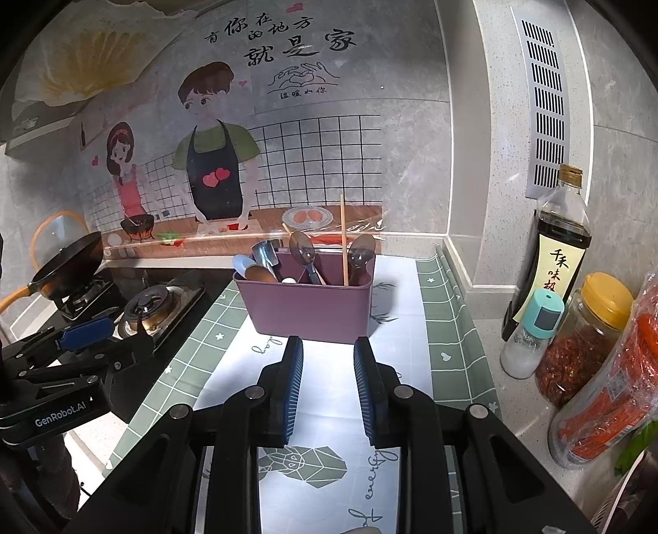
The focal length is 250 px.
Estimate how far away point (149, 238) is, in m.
0.70
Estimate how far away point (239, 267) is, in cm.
34.8
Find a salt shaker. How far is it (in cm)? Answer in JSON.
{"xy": [524, 349], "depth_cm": 23.8}
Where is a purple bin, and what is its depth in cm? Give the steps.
Position in the image: (332, 314)
Endpoints: (239, 289), (370, 301)
Size in the image = sqrt((370 - 239)^2 + (301 - 289)^2) = 132 px
Real size ≈ 17.9 cm
Distance from the camera = focal length * real size / size in the image = 250 * 17.9 / 132 = 33.9 cm
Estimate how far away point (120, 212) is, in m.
0.67
